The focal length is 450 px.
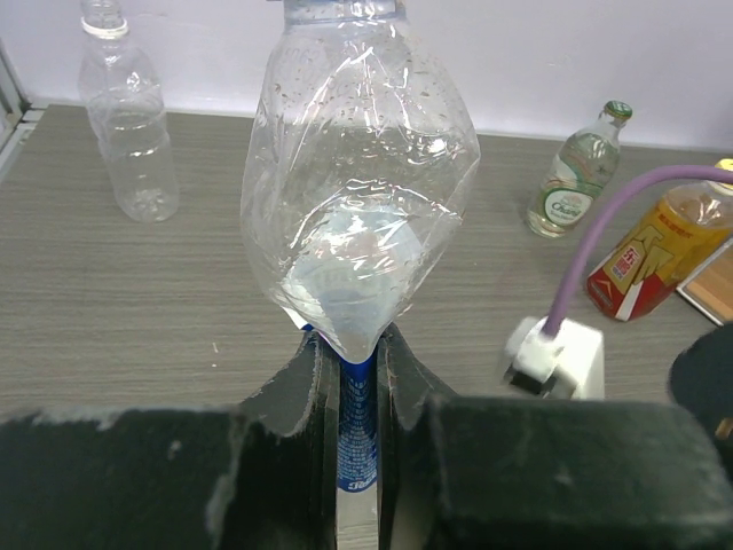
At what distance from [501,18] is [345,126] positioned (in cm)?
61.3

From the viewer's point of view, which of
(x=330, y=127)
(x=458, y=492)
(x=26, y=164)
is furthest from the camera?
(x=26, y=164)

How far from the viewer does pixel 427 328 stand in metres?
0.446

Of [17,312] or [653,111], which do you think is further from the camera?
[653,111]

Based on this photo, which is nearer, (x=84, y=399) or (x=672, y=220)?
(x=84, y=399)

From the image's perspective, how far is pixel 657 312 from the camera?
0.508 m

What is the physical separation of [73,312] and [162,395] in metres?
0.120

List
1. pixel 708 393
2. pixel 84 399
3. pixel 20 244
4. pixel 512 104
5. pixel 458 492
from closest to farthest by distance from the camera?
pixel 458 492 < pixel 708 393 < pixel 84 399 < pixel 20 244 < pixel 512 104

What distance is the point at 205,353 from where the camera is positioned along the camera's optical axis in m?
0.392

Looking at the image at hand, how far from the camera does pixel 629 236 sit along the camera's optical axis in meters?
0.448

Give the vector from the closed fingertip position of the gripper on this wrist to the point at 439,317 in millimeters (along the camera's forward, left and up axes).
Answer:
(306, -76, -23)

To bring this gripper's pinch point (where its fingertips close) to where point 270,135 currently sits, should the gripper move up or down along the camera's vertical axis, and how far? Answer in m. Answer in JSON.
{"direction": "up", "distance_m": 0.051}

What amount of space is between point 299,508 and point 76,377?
380 mm

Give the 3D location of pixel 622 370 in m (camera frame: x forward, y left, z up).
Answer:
(0.450, -0.257, -0.094)

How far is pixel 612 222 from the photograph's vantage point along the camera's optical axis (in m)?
0.598

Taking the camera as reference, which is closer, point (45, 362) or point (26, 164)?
point (45, 362)

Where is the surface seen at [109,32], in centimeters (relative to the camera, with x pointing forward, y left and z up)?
(34.2, 19.9, 18.8)

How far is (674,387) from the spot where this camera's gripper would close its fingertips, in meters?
0.126

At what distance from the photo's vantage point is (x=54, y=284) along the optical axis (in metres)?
0.412

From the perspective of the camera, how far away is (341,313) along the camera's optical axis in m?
0.102

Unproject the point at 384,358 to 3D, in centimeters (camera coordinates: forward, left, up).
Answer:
(10.8, -0.4, -1.9)

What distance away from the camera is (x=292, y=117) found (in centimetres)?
10.0

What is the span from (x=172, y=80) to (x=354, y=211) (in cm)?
63.0

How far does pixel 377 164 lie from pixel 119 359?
360mm

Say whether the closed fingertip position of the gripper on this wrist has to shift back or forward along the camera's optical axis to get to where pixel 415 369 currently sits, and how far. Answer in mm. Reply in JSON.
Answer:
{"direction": "back", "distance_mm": 50}

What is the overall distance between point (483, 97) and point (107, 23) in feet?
1.687

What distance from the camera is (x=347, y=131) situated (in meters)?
0.100
